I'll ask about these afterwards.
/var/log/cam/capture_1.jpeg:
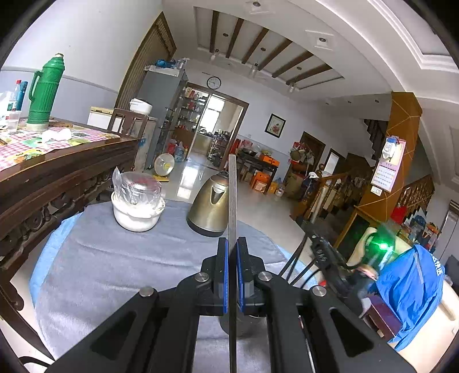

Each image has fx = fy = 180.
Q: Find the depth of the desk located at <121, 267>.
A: 0.34 metres
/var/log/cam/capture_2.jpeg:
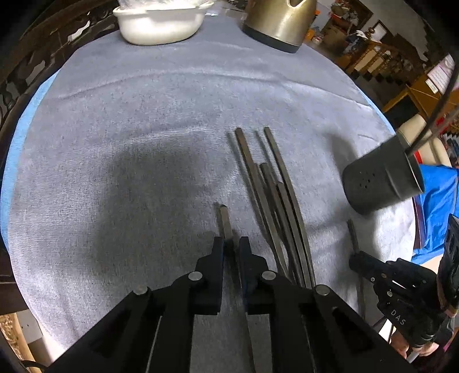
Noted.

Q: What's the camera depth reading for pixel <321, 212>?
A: 0.17 metres
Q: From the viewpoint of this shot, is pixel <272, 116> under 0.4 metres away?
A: yes
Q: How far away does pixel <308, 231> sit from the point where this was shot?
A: 0.16 metres
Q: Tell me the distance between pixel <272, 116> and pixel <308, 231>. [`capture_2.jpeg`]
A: 0.14 metres
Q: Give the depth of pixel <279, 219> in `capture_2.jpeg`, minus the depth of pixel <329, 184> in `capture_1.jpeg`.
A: -2.78 metres
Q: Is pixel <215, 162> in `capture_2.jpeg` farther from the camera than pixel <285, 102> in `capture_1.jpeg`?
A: no
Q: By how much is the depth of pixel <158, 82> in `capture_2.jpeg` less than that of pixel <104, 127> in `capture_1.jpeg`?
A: 1.06 metres
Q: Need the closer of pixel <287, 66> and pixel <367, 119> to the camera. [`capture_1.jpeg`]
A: pixel <287, 66>
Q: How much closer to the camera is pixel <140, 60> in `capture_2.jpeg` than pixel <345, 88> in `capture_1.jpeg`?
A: 2.02 metres
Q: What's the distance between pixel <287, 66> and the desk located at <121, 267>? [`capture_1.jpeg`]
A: 3.69 metres
